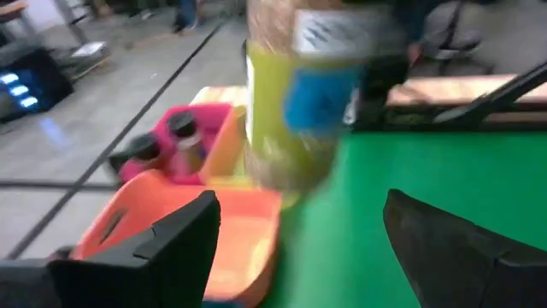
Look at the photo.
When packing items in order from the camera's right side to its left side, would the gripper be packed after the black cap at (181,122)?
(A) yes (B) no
B
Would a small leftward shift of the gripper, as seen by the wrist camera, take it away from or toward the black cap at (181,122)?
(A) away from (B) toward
B
